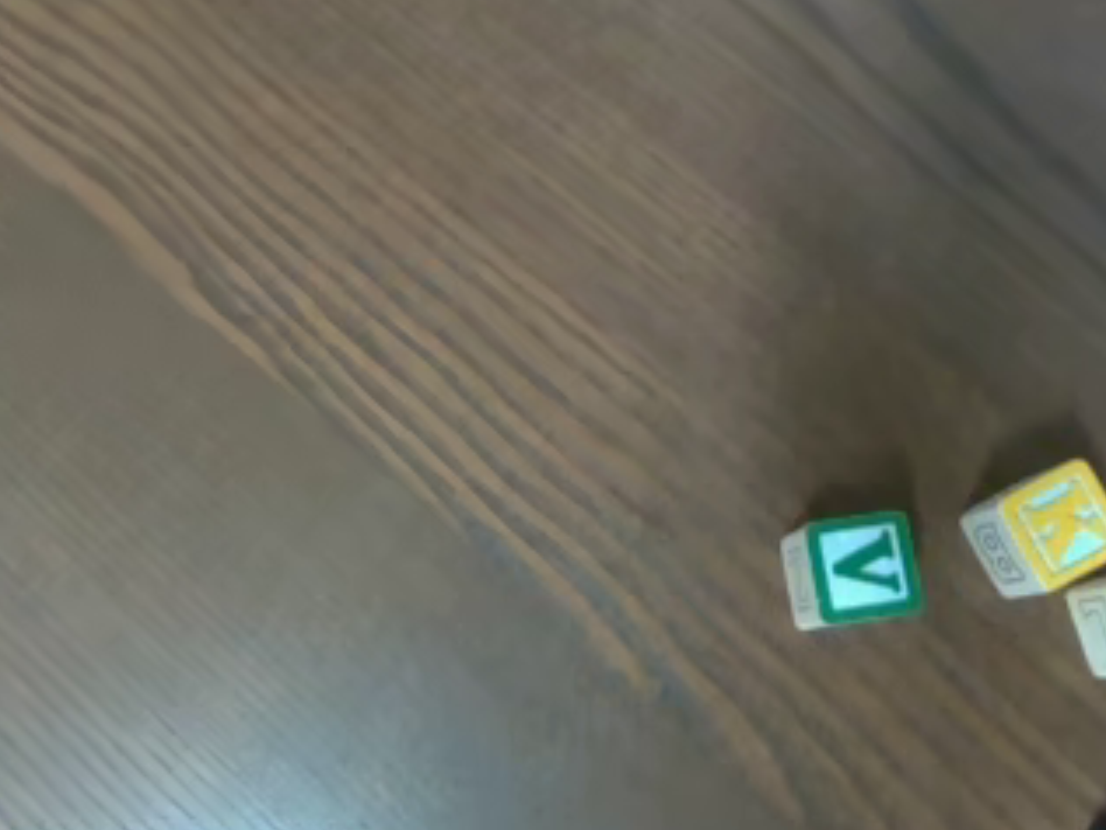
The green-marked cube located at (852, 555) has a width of 4 cm.
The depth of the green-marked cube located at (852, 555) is 33 cm.
